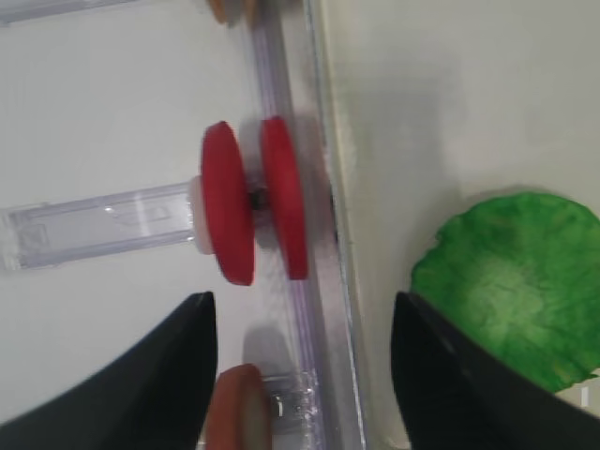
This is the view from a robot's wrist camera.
For the tool tip to get to the white tray near (461, 100), move it 9.2 centimeters to the right, 3.0 centimeters up and 16.2 centimeters forward.
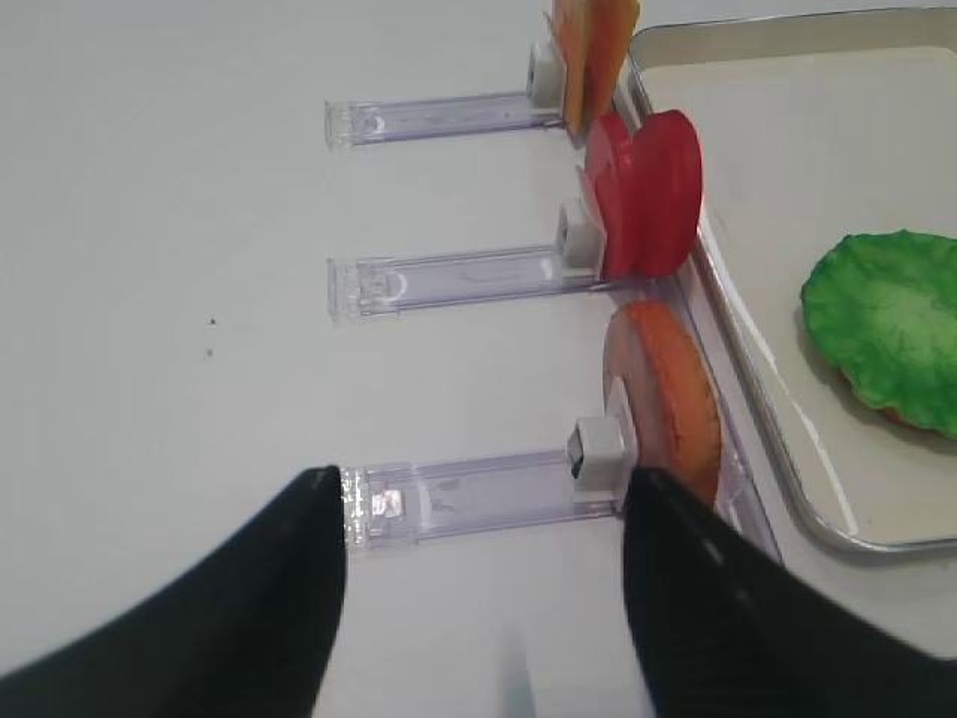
For the tool tip to get to the white tray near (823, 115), move it 22.1 centimeters to the right, 2.4 centimeters up and 38.2 centimeters forward.
